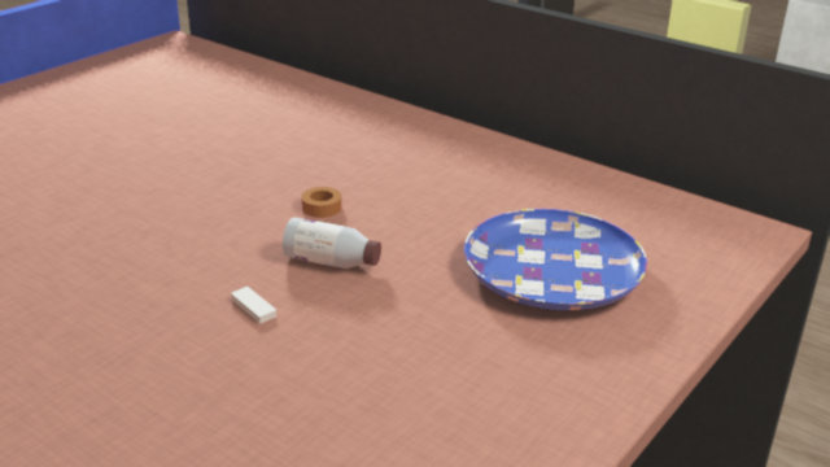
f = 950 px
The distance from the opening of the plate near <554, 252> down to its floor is 2.1 centimetres.
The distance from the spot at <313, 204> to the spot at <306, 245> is 13.0 centimetres.
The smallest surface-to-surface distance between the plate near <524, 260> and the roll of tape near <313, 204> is 19.6 centimetres.
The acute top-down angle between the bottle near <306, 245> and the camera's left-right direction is 19°.
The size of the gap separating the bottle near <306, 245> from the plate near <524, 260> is 10.1 centimetres.
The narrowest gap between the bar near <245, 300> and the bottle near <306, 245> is 7.4 centimetres.
